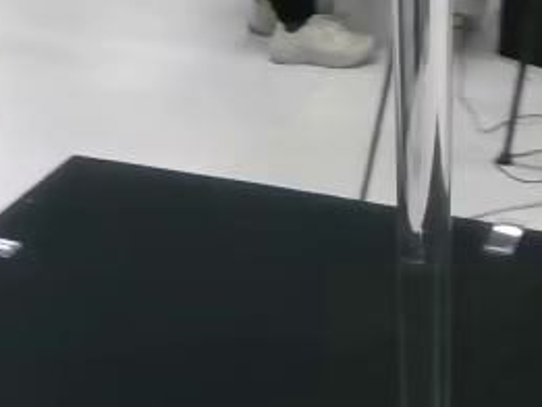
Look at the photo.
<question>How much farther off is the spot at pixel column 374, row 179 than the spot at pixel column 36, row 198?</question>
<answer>Around 166.9 centimeters</answer>
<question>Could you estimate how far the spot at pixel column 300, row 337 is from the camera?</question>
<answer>Around 75.8 centimeters</answer>
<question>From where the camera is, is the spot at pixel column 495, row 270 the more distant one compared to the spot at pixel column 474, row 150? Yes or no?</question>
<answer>No</answer>
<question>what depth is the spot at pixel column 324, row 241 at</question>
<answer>Around 86.2 centimeters</answer>
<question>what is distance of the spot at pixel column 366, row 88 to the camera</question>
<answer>Around 301.4 centimeters</answer>
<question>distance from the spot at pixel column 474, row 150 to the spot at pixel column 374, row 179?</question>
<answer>Around 26.9 centimeters</answer>
